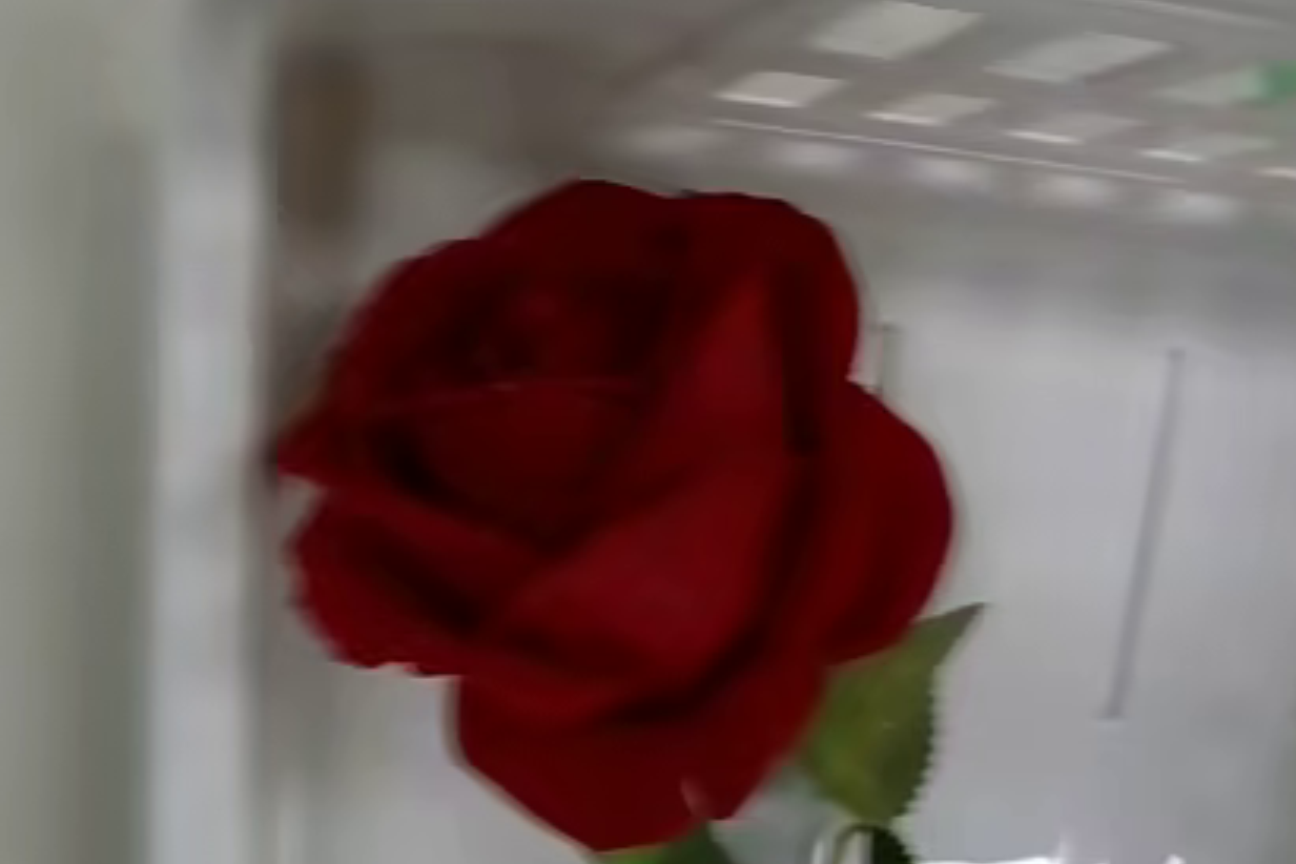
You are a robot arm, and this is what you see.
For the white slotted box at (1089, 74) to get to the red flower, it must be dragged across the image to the left.
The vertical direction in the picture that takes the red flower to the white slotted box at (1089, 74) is up.
